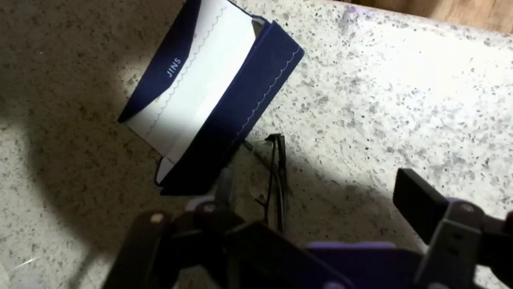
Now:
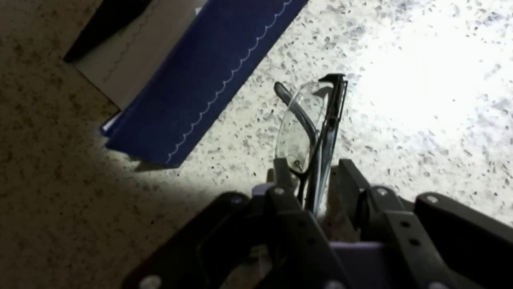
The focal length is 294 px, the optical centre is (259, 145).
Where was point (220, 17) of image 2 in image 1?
[226, 110]
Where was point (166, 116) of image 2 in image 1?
[196, 170]
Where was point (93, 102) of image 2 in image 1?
[141, 149]
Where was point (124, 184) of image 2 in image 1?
[168, 207]
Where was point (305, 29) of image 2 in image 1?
[287, 98]
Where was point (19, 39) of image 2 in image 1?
[82, 103]
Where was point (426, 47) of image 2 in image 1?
[371, 111]
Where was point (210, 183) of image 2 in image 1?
hidden
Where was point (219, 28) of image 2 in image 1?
[226, 115]
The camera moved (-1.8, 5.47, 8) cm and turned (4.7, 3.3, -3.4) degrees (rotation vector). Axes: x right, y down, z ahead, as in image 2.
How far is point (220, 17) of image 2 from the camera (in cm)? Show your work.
Same point in image 1: (226, 110)
Lens distortion: small
With the camera's turn undone = (226, 110) rotated by (-4.7, -3.3, 3.4) degrees = (210, 132)
Parallax in y = 132 − 17 = 115 px
Pixels from centre = 132 − 145 = -13 px
Depth = (focal length × move down − pixels from centre × move ahead) ÷ parallax = (294 × 5.47 − (-13) × 8) ÷ 115 = (1608.18 − (-104)) ÷ 115 = 1712.18 ÷ 115 = 14.9 cm
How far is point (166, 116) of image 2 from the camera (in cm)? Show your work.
Same point in image 1: (196, 170)
Lens distortion: small
With the camera's turn undone = (196, 170) rotated by (-4.7, -3.3, 3.4) degrees = (175, 191)
Parallax in y = 191 − 116 = 75 px
Pixels from centre = 191 − 145 = 46 px
Depth = (focal length × move down − pixels from centre × move ahead) ÷ parallax = (294 × 5.47 − 46 × 8) ÷ 75 = (1608.18 − 368) ÷ 75 = 1240.18 ÷ 75 = 16.5 cm
